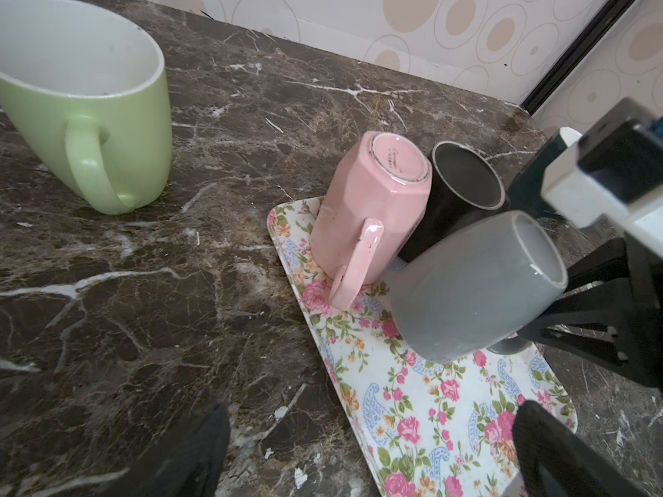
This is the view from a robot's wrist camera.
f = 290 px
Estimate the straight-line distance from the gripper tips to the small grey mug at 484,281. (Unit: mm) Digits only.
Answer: 111
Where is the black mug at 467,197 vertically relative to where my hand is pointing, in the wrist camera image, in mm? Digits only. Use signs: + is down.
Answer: -16
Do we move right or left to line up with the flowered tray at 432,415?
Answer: right
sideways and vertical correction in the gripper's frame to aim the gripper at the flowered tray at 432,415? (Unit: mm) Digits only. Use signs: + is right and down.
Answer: (54, 133)
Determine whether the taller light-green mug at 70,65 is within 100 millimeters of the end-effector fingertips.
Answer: No.
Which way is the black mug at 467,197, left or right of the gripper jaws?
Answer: right
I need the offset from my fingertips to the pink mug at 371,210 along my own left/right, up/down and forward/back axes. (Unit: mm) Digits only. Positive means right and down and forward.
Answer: (4, -21, 134)
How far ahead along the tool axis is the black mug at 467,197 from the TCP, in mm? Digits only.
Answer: 180
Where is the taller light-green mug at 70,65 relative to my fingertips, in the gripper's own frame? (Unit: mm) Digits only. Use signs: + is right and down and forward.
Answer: (-193, -105, 163)
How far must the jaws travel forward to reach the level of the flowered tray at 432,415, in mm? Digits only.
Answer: 98
